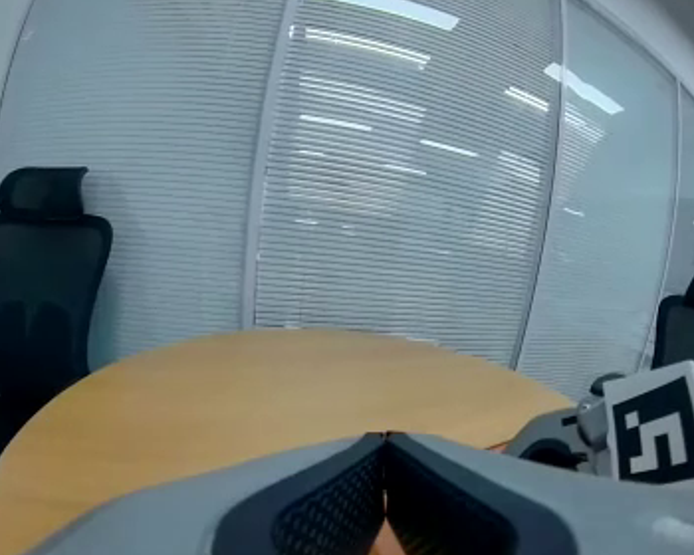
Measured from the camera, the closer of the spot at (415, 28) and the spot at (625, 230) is the spot at (415, 28).
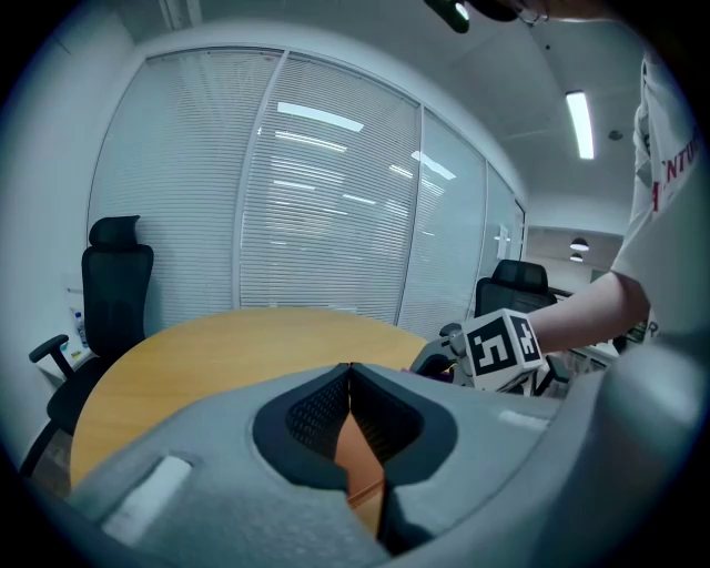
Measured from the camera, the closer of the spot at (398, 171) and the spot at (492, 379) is the spot at (492, 379).
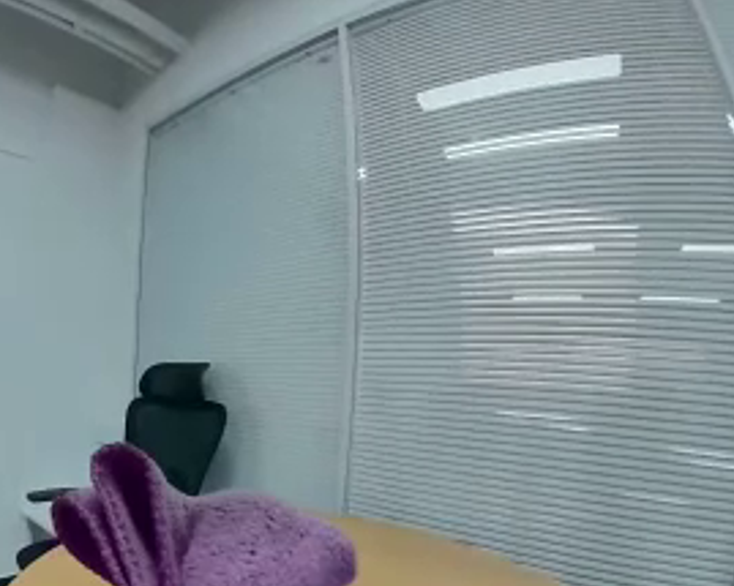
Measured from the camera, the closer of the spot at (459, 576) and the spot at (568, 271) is the spot at (459, 576).
